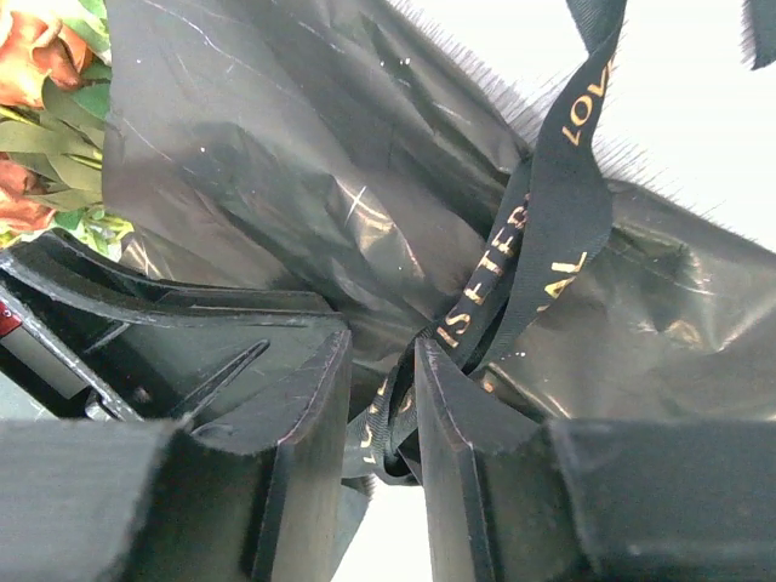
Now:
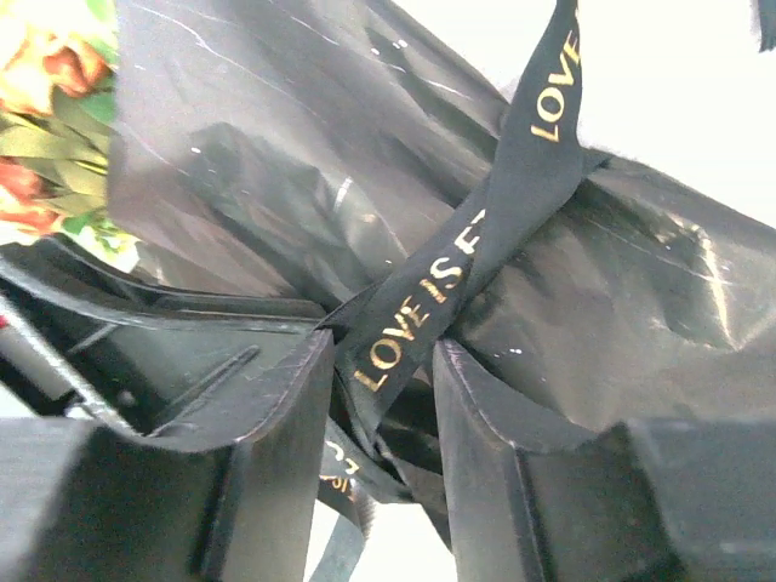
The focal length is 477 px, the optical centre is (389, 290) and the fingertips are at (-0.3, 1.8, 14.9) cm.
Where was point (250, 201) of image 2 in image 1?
[258, 201]
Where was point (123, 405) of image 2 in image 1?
[138, 402]
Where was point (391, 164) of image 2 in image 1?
[402, 174]
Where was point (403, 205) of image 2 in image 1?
[416, 215]
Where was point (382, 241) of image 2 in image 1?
[395, 248]
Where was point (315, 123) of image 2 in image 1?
[328, 130]
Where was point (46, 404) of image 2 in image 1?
[61, 403]
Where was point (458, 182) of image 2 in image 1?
[465, 195]
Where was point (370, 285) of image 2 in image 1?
[380, 287]
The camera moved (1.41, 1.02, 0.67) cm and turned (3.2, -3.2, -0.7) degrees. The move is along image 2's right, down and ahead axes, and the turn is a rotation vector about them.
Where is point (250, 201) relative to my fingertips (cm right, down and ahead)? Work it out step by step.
In image 1: (258, 201)
Lens distortion: small
With the camera's turn undone = (258, 201) rotated by (-3.2, 3.2, 0.7) degrees = (288, 228)
Parallax in x = 288 - 250 = 38 px
Pixels from centre = 288 - 389 = -101 px
Depth = (focal length * move right - pixels from centre * move ahead) / parallax = (477 * 1.41 - (-101) * 0.67) / 38 = (672.57 - (-67.67)) / 38 = 740.24 / 38 = 19.5 cm
Right of the camera = (x - centre x) * depth / focal length = (250 - 389) * 19.5 / 477 = -5.7 cm
Down from the camera = (y - centre y) * depth / focal length = (201 - 290) * 19.5 / 477 = -3.6 cm
Offset = (right, down, depth) - fingertips = (-5.7, -3.6, 19.5) - (-0.3, 1.8, 14.9) = (-5.4, -5.4, 4.6) cm
Between the fingers? no
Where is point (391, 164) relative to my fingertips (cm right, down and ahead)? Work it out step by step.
In image 1: (402, 174)
Lens distortion: small
With the camera's turn undone = (402, 174) rotated by (-3.2, 3.2, 0.7) degrees = (430, 202)
Parallax in x = 430 - 391 = 39 px
Pixels from centre = 430 - 389 = 41 px
Depth = (focal length * move right - pixels from centre * move ahead) / parallax = (477 * 1.41 - 41 * 0.67) / 39 = (672.57 - 27.47) / 39 = 645.1 / 39 = 16.5 cm
Right of the camera = (x - centre x) * depth / focal length = (391 - 389) * 16.5 / 477 = 0.1 cm
Down from the camera = (y - centre y) * depth / focal length = (164 - 290) * 16.5 / 477 = -4.4 cm
Offset = (right, down, depth) - fingertips = (0.1, -4.4, 16.5) - (-0.3, 1.8, 14.9) = (0.4, -6.2, 1.6) cm
Between the fingers? no
